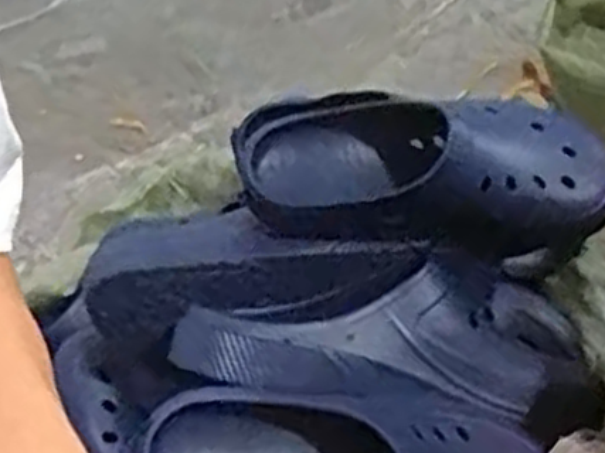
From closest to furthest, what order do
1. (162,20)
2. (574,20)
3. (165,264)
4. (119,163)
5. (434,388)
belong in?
(434,388) → (165,264) → (574,20) → (119,163) → (162,20)

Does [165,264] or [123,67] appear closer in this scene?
[165,264]

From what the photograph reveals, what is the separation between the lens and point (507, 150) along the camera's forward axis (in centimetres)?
70.3

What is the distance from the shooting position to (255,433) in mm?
636

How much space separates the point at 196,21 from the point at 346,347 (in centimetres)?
118.6

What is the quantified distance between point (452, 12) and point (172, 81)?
2.024 feet

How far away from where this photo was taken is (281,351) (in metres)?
0.674

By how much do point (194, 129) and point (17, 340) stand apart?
3.938 feet

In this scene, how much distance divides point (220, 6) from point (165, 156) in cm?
44.3

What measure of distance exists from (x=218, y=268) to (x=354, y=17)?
1277 mm

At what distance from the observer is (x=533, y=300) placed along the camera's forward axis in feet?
3.090

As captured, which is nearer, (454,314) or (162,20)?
(454,314)

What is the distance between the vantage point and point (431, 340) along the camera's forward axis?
27.40 inches

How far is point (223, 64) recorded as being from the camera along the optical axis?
66.42 inches

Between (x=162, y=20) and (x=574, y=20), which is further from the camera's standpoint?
(x=162, y=20)

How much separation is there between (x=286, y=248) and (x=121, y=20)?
44.85 inches

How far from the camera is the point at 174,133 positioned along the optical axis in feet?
5.151

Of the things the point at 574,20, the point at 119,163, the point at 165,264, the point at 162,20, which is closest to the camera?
the point at 165,264

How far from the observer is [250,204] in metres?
0.750

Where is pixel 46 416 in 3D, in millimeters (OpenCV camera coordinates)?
(-95, 71, 381)

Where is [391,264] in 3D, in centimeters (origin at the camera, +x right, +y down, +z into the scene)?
(6.4, 2.7, 72.5)

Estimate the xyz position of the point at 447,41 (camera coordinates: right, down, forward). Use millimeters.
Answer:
(284, -363, 1954)

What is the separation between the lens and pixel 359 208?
2.430 feet
